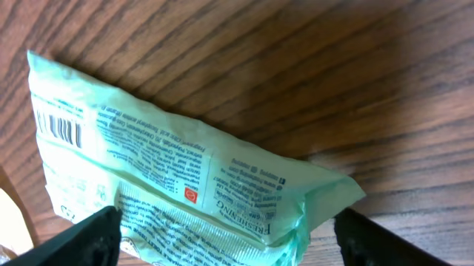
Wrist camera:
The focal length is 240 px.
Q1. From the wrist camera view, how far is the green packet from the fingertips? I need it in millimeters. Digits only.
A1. 20

